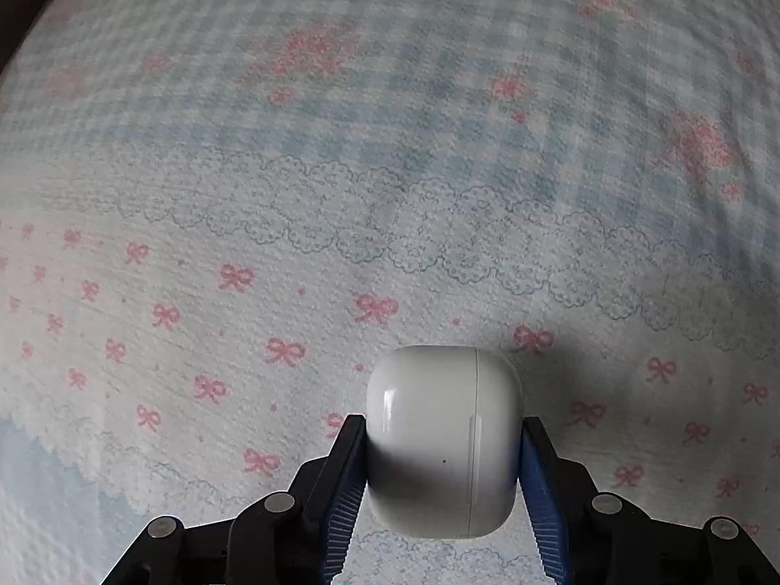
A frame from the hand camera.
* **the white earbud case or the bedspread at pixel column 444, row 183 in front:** the white earbud case
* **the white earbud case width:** 3.8 cm
